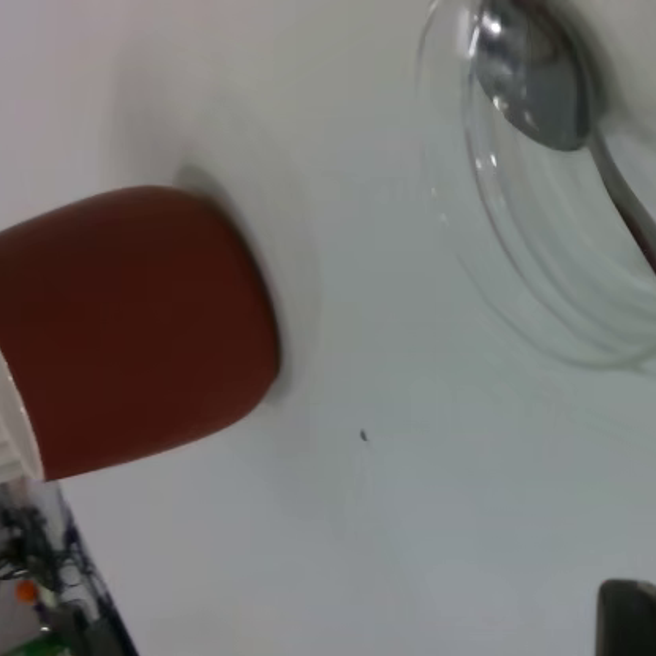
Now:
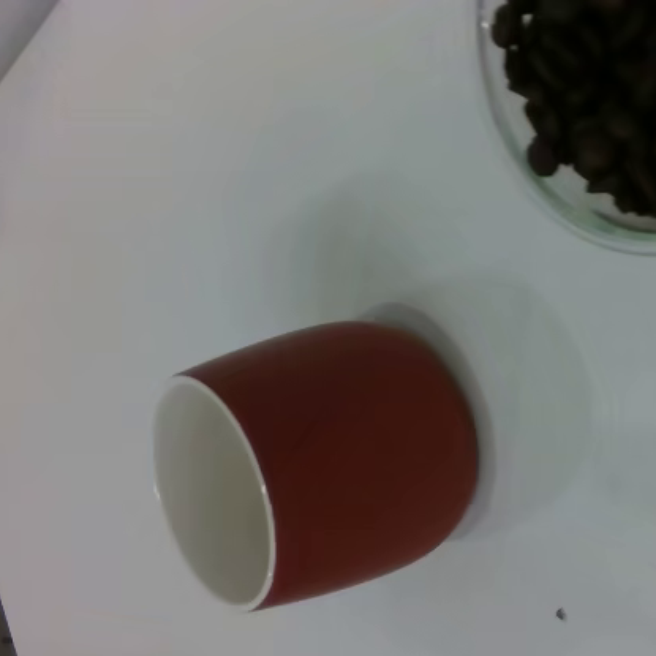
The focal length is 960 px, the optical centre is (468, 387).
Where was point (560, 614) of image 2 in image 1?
[367, 437]
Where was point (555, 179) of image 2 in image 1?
out of view
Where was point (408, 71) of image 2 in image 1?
out of view
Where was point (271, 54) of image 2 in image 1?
out of view
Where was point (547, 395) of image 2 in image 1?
[286, 208]
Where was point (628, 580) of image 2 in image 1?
[389, 375]
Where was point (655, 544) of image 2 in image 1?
[390, 326]
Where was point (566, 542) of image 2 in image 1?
[344, 356]
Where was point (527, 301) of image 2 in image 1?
[244, 115]
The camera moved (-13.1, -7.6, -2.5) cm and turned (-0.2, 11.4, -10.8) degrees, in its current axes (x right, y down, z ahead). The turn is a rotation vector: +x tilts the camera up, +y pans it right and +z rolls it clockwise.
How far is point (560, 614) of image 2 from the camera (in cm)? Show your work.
Match in image 1: (367, 437)
Lens distortion: small
With the camera's turn undone = (367, 437) rotated by (0.2, -11.4, 10.8) degrees = (160, 397)
Parallax in x = 160 - 560 = -400 px
Pixels from centre = 160 - 468 = -308 px
Depth = (focal length * move right - pixels from centre * move ahead) / parallax = (960 * (-13.1) - (-308) * (-2.5)) / (-400) = (-12576 - 770) / (-400) = -13346 / (-400) = 33.4 cm
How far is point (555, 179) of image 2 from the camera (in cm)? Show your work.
Match in image 1: out of view, so can't triangulate
Depth by eye: about 19.6 cm
